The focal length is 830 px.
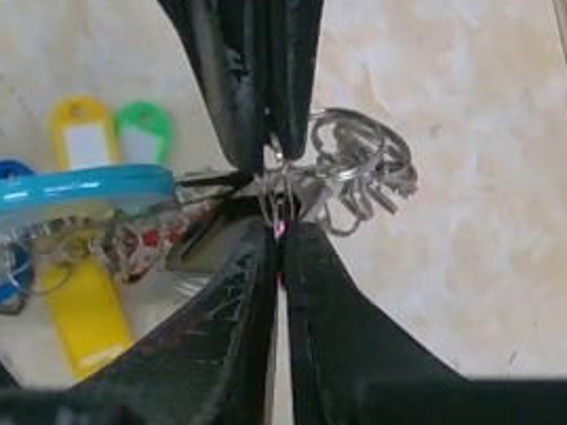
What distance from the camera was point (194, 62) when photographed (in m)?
0.152

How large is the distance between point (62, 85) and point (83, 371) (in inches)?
4.03

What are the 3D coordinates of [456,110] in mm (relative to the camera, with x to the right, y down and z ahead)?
(80, -48, 379)

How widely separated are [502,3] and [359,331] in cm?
34.9

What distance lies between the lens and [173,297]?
1.007 ft

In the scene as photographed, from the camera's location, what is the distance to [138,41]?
31.9 centimetres

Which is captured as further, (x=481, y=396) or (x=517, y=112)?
(x=517, y=112)

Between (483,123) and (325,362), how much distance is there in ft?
1.046

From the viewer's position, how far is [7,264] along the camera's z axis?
0.913ft

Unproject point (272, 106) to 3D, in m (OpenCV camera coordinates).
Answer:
(-0.002, -0.019, 0.144)

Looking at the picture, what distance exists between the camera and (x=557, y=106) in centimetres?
40.8

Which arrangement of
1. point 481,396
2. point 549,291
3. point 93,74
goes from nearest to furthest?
point 481,396 → point 93,74 → point 549,291

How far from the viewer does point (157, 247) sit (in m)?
0.299

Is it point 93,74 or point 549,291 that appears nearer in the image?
point 93,74

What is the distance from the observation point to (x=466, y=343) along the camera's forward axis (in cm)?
35.8

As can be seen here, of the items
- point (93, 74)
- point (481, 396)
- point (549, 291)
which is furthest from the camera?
point (549, 291)

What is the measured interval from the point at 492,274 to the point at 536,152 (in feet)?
0.224

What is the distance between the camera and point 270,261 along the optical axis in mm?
133

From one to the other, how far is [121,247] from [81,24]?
0.087m

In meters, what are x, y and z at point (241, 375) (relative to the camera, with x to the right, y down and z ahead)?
(-0.004, 0.016, 0.082)

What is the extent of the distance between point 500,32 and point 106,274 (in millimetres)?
229

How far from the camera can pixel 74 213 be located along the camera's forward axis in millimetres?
154
